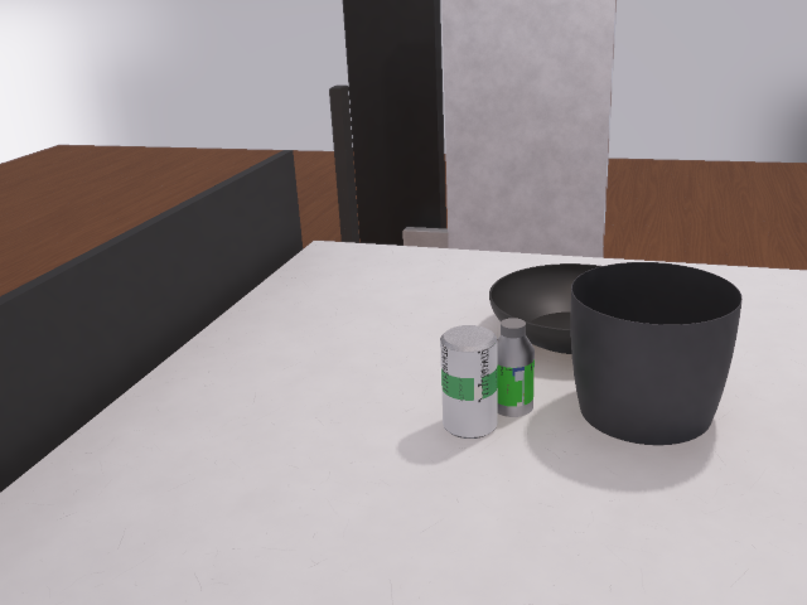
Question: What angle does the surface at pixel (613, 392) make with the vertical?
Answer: About 7°.

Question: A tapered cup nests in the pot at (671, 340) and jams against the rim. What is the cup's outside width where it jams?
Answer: About 18.7 centimetres.

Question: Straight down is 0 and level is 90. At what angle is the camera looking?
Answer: About 67°.

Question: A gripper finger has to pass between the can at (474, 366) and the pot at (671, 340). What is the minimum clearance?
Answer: About 9.1 centimetres.

